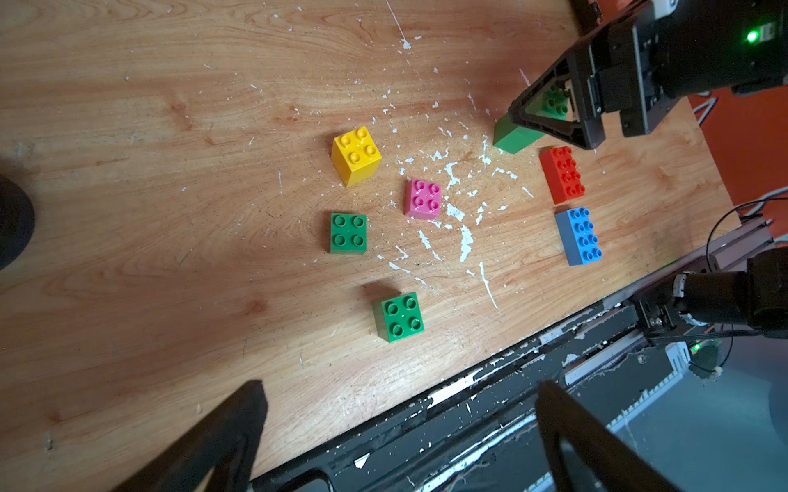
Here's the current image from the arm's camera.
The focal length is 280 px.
Prompt: what's the in-plane offset to the yellow cube at <354, 151> from the tool tip's line
Use centimetres.
Response: Left by 3.8 cm, up by 4.3 cm.

Prompt: Sideways move to line up with the pink cube at <422, 197>, please. Use centimetres.
Response: Right by 2.5 cm.

Prompt: sideways offset the blue brick vs gripper
Use centimetres.
Response: Right by 21.0 cm.

Prompt: In the approach direction, what's the distance between the fingertips and the yellow cube at <354, 151>, in centimetres?
Response: Approximately 18.2 cm.

Prompt: How far ahead, along the approach direction, is the blue brick from the gripper fingers, in centimetres?
Response: Approximately 23.4 cm.

Prompt: Approach-axis distance from fingertips to the pink cube at <422, 197>, please. Use centimetres.
Response: Approximately 20.0 cm.

